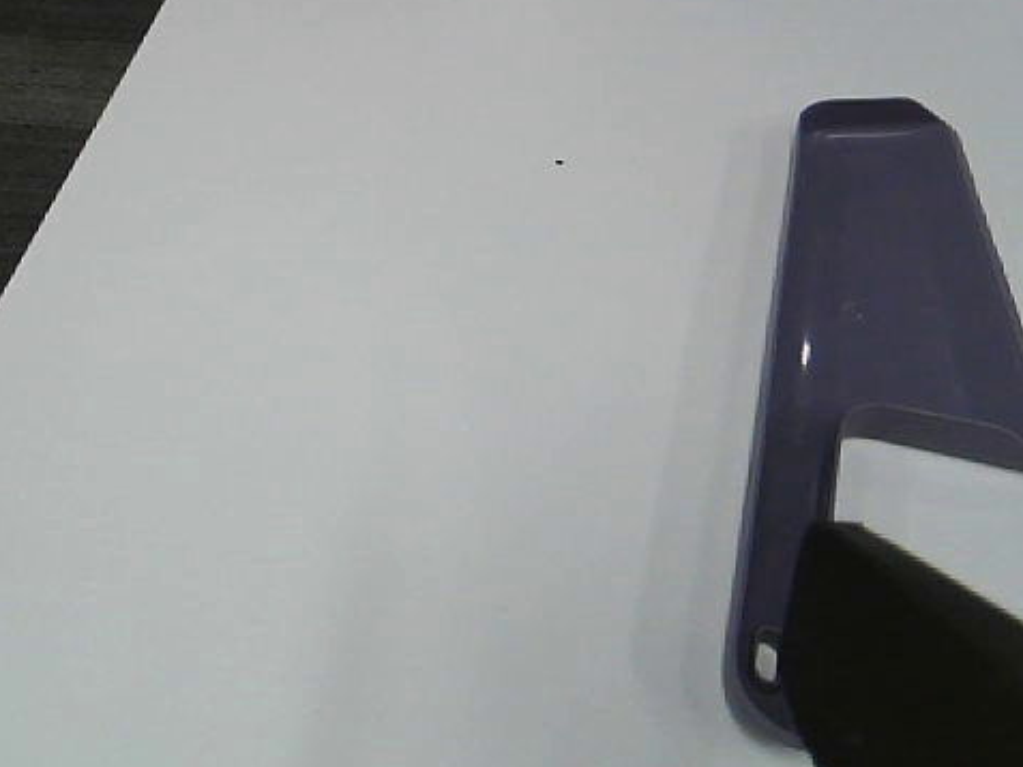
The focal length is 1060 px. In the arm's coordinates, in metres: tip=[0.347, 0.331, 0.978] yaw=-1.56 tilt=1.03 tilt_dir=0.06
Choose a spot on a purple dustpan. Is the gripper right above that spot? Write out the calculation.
Purple dustpan: pixel (884, 343)
Spot straight below the gripper: below the picture
Offset right in the picture ≈ 0.207 m
Offset up in the picture ≈ 0.218 m
Picture right, in the arm's axes = (cos(yaw), sin(yaw)) = (cos(-1.56), sin(-1.56)) = (0.011, -1.000)
Picture up, in the arm's axes = (-sin(yaw), cos(yaw)) = (1.000, 0.011)
Move = offset right × picture right + offset up × picture up = 0.207 × (0.011, -1.000) + 0.218 × (1.000, 0.011) = (0.220, -0.205) m
New position = tip + move = (0.347, 0.331) + (0.220, -0.205) = (0.567, 0.126) m
Length of the move = √(0.220² + (-0.205)²) = 0.301 m
Lined up (within 0.02 m)? 0.301 ≥ 0.02, so no
